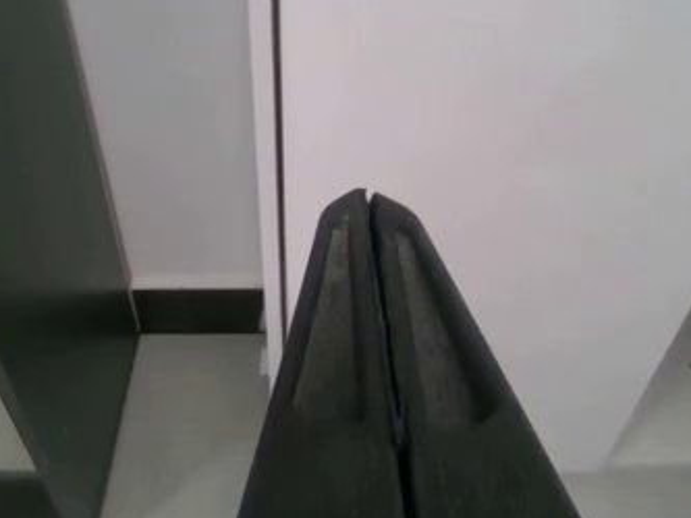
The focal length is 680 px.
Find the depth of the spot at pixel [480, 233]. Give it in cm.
approximately 36.3 cm

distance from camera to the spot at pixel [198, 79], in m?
approximately 0.579 m

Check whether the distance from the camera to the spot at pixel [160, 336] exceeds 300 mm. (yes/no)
yes

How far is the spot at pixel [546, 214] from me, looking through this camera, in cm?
approximately 35.6 cm

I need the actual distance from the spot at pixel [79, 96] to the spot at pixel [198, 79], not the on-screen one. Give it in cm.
approximately 10.2 cm

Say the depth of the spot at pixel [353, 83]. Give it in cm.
approximately 30.1 cm

